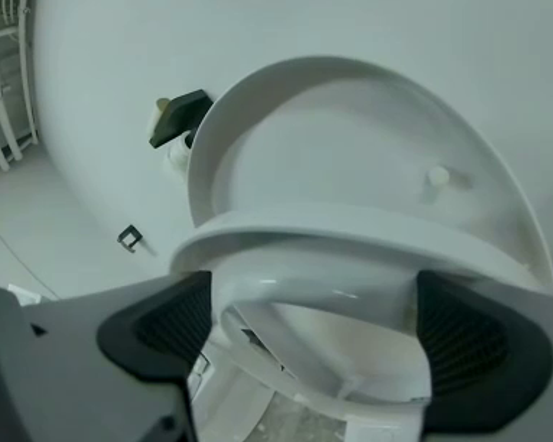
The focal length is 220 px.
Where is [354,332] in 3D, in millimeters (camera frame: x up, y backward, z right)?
(-167, -300, 107)

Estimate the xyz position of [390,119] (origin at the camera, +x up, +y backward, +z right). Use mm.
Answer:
(78, -143, 90)

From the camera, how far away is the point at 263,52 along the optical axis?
314 mm

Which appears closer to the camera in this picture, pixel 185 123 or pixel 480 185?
pixel 480 185

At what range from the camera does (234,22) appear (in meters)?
0.294

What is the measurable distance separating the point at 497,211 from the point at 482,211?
0.013 metres

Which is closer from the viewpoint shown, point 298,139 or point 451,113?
point 451,113

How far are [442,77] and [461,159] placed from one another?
0.717ft

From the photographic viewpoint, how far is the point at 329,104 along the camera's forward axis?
16.3 cm

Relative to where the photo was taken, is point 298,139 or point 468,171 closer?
point 468,171

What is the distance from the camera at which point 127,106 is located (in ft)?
1.926

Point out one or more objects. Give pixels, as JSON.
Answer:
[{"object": "ring", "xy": [338, 236]}]

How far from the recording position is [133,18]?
366mm

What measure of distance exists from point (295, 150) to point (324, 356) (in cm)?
35.6

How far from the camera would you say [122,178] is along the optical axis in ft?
3.033

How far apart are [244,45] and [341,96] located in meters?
0.295

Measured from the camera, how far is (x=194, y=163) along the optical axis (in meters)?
0.246

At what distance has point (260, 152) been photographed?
0.225 m
